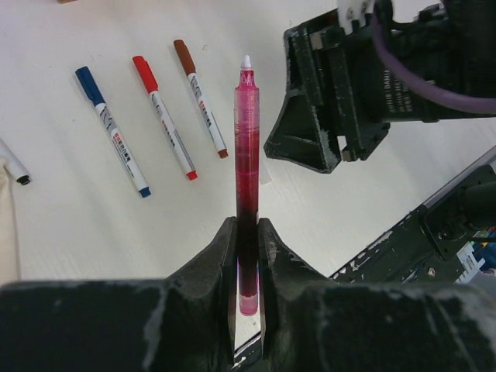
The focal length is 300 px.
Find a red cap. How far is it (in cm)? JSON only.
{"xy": [143, 69], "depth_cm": 31.0}
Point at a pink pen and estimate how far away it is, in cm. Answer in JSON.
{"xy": [246, 102], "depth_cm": 10.9}
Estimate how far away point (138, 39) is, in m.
0.325
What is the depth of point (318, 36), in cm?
16.9
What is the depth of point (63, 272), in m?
0.253
